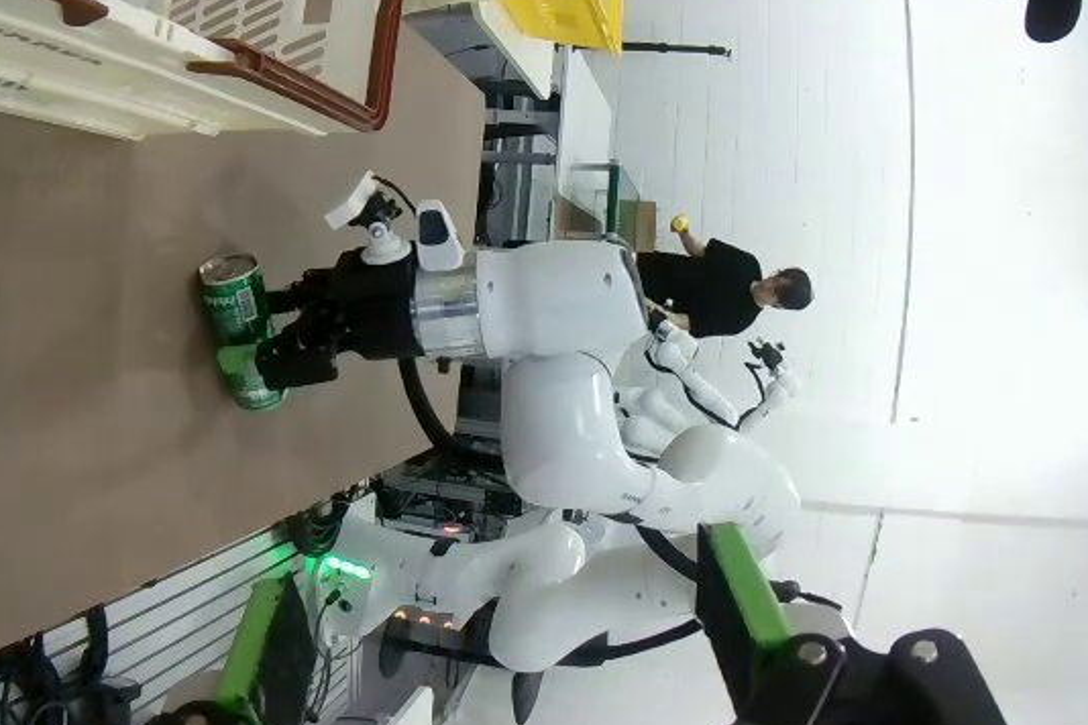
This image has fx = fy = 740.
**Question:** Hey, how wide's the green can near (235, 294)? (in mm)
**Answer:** 53 millimetres

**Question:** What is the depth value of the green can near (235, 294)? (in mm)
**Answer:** 576 millimetres

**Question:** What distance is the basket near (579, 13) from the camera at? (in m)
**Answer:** 1.271 metres

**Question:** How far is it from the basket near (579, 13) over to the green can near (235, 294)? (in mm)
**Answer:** 977 millimetres

